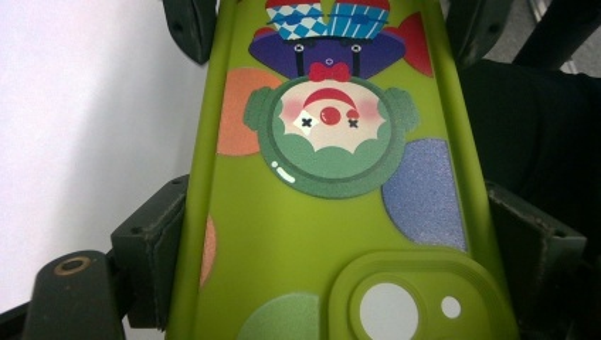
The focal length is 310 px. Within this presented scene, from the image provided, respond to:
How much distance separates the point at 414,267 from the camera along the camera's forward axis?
60 mm

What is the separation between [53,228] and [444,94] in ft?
0.583

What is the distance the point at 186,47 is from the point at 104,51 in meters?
0.137

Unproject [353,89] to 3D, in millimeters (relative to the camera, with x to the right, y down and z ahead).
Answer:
(14, -20, 79)

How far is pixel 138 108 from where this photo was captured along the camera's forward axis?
17.5cm

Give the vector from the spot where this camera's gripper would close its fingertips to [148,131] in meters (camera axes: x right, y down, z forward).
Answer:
(-0.095, -0.028, 0.058)

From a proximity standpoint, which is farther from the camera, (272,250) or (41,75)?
(41,75)

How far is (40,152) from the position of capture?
0.529 ft

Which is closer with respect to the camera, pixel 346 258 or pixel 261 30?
pixel 346 258

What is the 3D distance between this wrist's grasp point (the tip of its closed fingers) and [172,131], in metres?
0.105

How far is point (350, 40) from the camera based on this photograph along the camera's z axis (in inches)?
3.45

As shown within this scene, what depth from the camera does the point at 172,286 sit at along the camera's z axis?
0.061 meters

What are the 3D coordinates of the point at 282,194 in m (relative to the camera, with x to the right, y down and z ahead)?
(-0.004, 0.006, 0.068)

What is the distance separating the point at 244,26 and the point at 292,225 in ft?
0.196

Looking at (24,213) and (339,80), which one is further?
(24,213)

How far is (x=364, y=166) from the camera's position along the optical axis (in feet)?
0.231

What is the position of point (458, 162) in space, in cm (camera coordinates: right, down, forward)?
(3.7, -0.2, 7.0)

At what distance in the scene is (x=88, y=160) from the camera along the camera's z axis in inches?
6.36

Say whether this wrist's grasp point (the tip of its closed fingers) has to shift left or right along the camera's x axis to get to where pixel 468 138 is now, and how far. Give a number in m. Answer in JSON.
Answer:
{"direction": "right", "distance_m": 0.029}

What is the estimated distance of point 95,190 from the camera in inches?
6.14

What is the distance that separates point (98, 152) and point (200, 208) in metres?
0.131

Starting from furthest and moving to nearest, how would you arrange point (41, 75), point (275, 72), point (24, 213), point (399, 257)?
1. point (41, 75)
2. point (24, 213)
3. point (275, 72)
4. point (399, 257)

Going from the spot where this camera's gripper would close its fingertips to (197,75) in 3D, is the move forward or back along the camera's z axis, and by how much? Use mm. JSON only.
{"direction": "forward", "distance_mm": 74}

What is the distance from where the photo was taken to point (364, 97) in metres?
0.078

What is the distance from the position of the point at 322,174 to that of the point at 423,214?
2.3 cm

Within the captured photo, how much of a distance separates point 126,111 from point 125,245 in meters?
0.145

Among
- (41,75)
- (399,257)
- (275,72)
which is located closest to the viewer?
(399,257)
